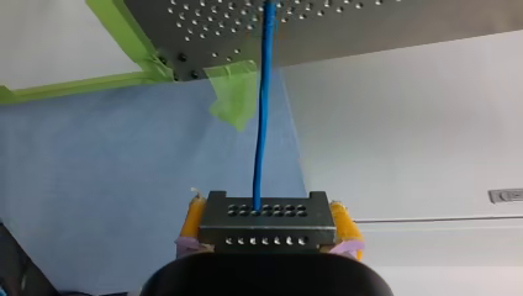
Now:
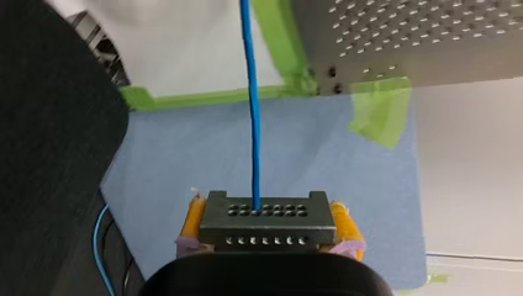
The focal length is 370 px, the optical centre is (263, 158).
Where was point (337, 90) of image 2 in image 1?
[194, 75]
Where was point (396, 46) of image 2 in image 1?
[233, 30]
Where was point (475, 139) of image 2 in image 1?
[344, 114]
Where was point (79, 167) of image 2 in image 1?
out of view
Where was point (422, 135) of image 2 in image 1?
[298, 112]
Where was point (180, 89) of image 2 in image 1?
[37, 81]
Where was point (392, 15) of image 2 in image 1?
[219, 0]
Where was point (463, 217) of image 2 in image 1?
[347, 186]
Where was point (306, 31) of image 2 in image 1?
[143, 17]
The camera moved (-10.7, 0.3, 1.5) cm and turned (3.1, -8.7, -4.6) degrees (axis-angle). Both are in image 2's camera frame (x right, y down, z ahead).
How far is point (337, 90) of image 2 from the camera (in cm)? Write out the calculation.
Match in image 1: (194, 75)
Lens distortion: small
Without the rotation = (194, 75) rotated by (-3.1, 8.7, 4.6) degrees = (257, 94)
Disparity in x = 257 - 337 = -80 px
Pixels from centre = 257 - 263 = -6 px
Depth = (focal length * move right - pixels from centre * move ahead) / disparity = (370 * (-10.7) - (-6) * 1.5) / (-80) = (-3959 - (-9)) / (-80) = -3950 / (-80) = 49.4 cm
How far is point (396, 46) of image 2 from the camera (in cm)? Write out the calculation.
Match in image 1: (233, 30)
Lens distortion: small
Without the rotation = (233, 30) rotated by (-3.1, 8.7, 4.6) degrees = (299, 52)
Disparity in x = 299 - 396 = -97 px
Pixels from centre = 299 - 263 = 36 px
Depth = (focal length * move right - pixels from centre * move ahead) / disparity = (370 * (-10.7) - 36 * 1.5) / (-97) = (-3959 - 54) / (-97) = -4013 / (-97) = 41.4 cm
